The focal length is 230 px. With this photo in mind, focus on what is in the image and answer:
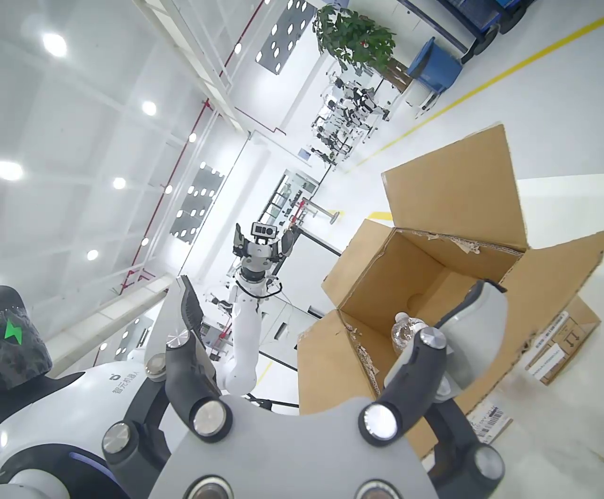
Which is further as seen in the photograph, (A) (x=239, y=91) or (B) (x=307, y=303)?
(A) (x=239, y=91)

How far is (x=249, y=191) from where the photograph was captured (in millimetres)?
5314

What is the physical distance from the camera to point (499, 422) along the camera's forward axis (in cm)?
28.0

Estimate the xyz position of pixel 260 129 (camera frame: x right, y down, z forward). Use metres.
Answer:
(-0.777, -2.734, 5.016)

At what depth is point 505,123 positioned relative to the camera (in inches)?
57.42

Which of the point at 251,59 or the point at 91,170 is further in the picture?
the point at 251,59

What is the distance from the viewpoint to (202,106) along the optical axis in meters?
4.67

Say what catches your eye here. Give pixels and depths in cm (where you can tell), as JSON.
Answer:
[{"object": "box", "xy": [462, 184]}, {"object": "bottle", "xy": [406, 331], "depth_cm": 46.1}]

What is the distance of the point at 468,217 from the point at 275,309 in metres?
1.01

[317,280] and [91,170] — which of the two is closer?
[317,280]

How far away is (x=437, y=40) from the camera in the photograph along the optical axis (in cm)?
241.8

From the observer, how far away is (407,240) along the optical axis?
0.50 metres

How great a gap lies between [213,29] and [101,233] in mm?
3998

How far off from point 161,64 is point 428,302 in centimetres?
484.4

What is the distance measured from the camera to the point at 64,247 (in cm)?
341.0

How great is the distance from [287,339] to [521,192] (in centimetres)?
110.7

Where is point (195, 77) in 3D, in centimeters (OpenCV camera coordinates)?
(-176.3, -312.6, 387.4)

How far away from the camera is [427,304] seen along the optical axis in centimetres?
51.1
